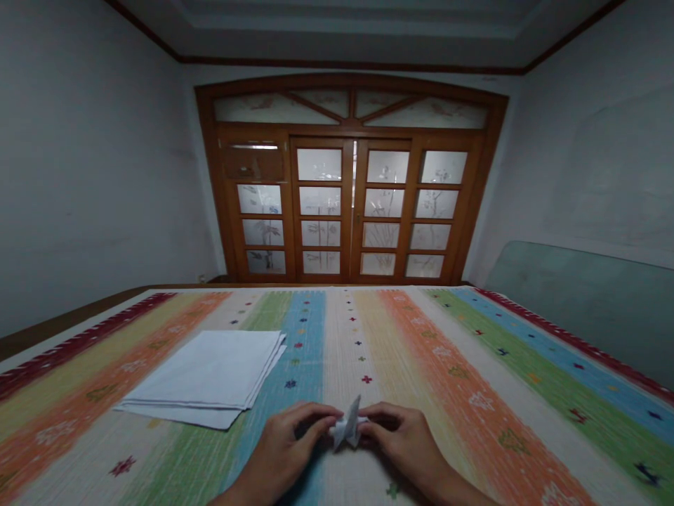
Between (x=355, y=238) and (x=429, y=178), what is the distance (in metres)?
1.036

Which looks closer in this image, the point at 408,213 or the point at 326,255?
the point at 408,213

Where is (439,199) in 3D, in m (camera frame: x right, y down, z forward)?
(1.031, -0.715, 2.141)

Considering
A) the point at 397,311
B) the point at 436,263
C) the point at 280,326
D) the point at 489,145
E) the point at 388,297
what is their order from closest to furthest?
1. the point at 280,326
2. the point at 397,311
3. the point at 388,297
4. the point at 489,145
5. the point at 436,263

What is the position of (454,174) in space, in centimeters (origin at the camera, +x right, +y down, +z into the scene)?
(110.7, -97.6, 200.9)

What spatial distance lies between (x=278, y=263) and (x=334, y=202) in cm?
114.9

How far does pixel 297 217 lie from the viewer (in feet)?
7.479

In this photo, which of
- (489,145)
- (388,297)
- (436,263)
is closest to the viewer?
(388,297)

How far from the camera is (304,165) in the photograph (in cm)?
657.8

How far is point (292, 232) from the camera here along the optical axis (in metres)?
2.363

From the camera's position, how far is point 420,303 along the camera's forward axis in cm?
77.1

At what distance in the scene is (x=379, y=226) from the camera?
2310 millimetres

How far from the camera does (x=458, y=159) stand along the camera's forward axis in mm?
1948

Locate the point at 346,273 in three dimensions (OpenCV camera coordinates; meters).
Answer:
(0.122, 0.329, 2.643)

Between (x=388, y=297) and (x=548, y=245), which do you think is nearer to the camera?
(x=388, y=297)

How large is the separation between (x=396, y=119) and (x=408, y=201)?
90.7cm

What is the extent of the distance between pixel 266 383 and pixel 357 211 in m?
2.032

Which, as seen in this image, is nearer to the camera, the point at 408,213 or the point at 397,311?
the point at 397,311

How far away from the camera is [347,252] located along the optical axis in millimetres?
2489

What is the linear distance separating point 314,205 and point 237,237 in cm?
94.6

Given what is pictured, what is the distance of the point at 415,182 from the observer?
2.017 meters

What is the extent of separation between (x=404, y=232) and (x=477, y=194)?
0.824m

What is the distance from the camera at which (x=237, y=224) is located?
2309 mm
